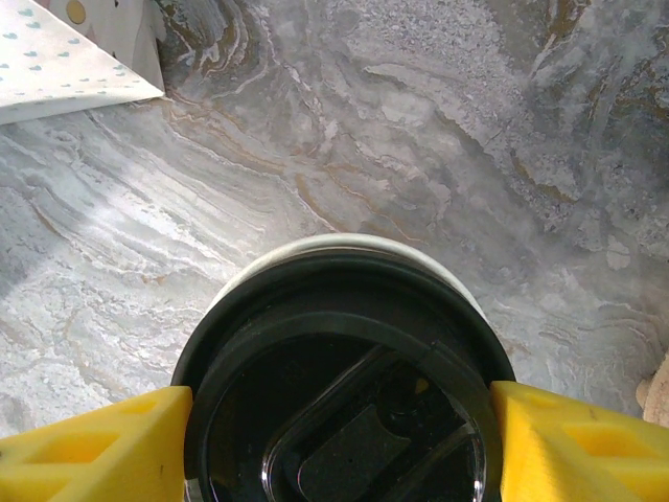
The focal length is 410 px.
Question: How far does the camera sit from point (91, 65)? In m, please. Just the number.
Answer: 0.154

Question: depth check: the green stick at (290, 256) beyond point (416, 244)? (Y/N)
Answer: no green stick in view

Question: Give the pixel coordinates of the black lid.
Answer: (345, 387)

Question: distance from point (248, 201) to point (302, 237)? In m, please. Just the number.
Answer: 0.032

